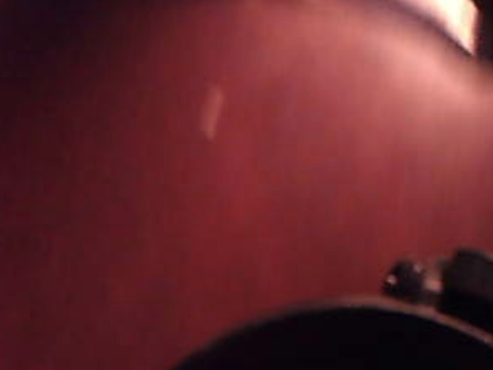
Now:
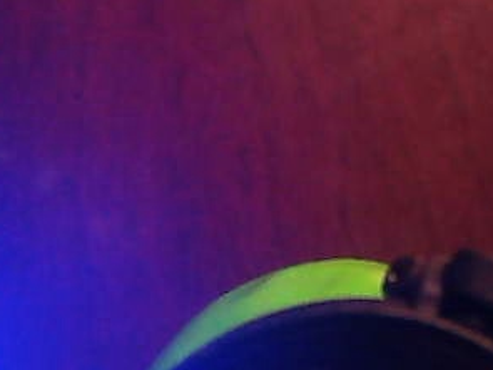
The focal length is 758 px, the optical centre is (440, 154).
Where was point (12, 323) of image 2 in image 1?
out of view
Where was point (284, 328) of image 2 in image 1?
on the gripper
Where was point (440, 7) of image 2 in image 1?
out of view
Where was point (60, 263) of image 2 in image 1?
out of view
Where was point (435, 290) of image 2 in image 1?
on the gripper
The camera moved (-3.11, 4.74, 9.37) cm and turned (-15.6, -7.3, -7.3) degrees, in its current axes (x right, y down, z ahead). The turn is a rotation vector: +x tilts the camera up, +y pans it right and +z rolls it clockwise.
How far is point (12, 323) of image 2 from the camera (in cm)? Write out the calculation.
Same point in image 1: out of view, so can't triangulate
Depth by eye ≈ 17.9 cm
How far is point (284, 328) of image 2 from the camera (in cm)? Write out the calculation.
Same point in image 1: it moves with the camera, so can't triangulate
Depth by eye ≈ 7.9 cm
